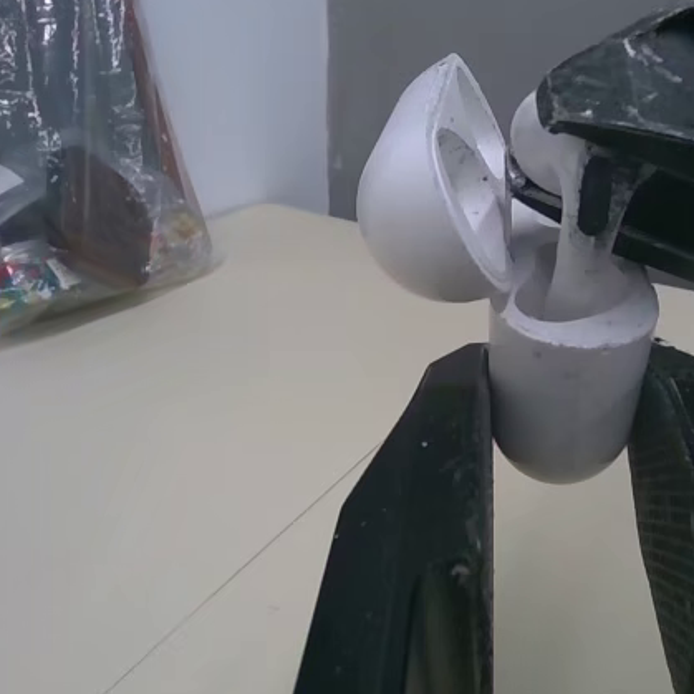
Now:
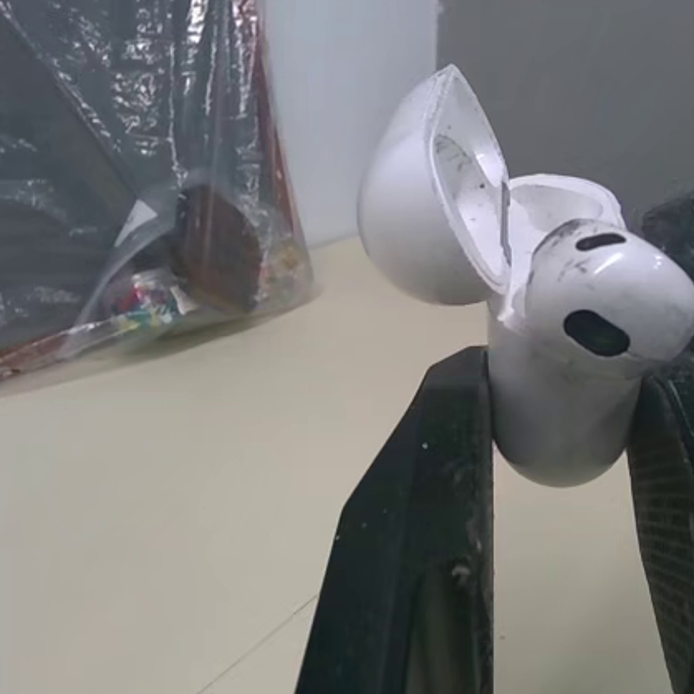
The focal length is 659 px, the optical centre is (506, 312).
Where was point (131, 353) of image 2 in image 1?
[6, 335]
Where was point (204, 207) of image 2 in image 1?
[80, 172]
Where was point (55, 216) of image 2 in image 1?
out of view
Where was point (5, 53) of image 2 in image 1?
out of view
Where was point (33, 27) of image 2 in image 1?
out of view
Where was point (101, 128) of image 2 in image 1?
out of view
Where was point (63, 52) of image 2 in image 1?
out of view
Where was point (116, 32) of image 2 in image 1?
out of view
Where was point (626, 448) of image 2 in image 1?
on the gripper
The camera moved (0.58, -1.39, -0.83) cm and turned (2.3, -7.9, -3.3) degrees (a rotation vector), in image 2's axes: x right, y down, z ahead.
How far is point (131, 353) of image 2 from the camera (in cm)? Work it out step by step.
In image 1: (6, 335)
Lens distortion: too large to triangulate
Estimated depth ≈ 49.7 cm
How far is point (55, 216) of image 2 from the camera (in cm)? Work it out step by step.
In image 1: out of view, so can't triangulate
Estimated depth ≈ 47.4 cm
